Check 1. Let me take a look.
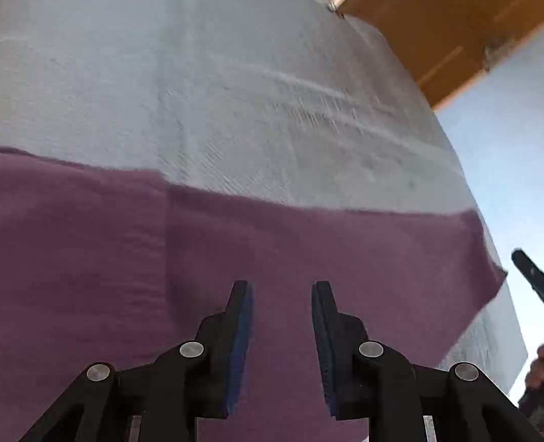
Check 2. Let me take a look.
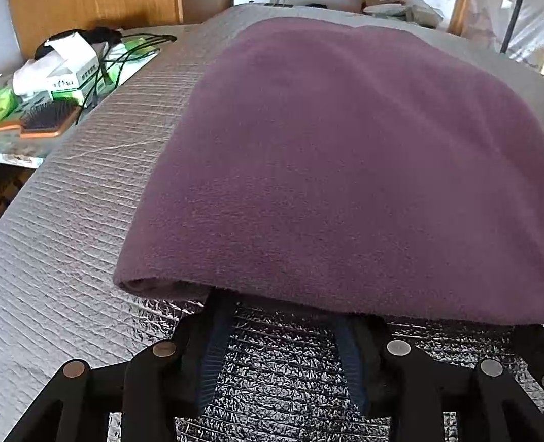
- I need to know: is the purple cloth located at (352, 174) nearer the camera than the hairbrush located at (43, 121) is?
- yes
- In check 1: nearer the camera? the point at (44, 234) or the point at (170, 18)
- the point at (44, 234)
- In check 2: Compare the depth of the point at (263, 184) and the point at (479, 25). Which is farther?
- the point at (479, 25)
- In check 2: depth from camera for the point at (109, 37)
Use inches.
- 22.8 inches
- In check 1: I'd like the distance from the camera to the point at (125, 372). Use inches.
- 2.9 inches
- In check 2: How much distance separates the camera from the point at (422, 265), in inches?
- 3.8 inches
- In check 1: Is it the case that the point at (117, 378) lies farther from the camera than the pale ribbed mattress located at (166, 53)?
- no
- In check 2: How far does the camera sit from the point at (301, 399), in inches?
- 4.0 inches
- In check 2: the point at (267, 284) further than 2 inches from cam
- yes
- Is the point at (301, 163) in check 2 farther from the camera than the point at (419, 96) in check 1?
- no
